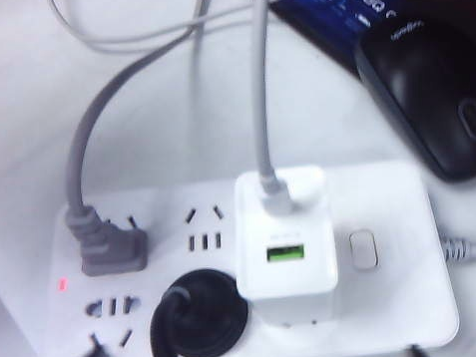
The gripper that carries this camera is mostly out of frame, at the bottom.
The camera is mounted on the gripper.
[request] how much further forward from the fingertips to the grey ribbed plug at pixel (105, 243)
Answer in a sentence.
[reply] In the gripper's forward direction, the gap from the tips to the grey ribbed plug at pixel (105, 243) measures 8.9 centimetres.
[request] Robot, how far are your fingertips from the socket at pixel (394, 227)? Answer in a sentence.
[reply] Distance from the claw tips to the socket at pixel (394, 227) is estimated at 13.6 centimetres.
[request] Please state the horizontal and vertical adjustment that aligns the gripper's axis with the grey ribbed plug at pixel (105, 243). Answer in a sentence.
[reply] To center the grey ribbed plug at pixel (105, 243) on the tool axis, the gripper moves 7.8 centimetres left and 4.7 centimetres down.
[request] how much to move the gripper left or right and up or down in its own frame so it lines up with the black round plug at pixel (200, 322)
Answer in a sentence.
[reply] The in-plane displacement from the gripper axis to the black round plug at pixel (200, 322) amounts to 3.4 centimetres left and 6.8 centimetres down.
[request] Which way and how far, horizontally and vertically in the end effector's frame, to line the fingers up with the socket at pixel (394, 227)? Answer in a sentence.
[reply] Aligning the claw with the socket at pixel (394, 227) in the gripper frame takes 5.2 centimetres right and 5.4 centimetres down.
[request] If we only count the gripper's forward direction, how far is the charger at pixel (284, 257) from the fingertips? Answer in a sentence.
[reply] Ignoring sideways offset, the charger at pixel (284, 257) is ahead of the fingertips along the gripper's pointing direction by 5.0 centimetres.
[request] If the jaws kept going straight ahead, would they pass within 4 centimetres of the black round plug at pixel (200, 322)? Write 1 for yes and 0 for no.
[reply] 0
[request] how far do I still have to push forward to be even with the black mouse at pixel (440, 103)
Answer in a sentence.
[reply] Along the tool axis, the black mouse at pixel (440, 103) sits beyond the tool tip by 16.3 centimetres.
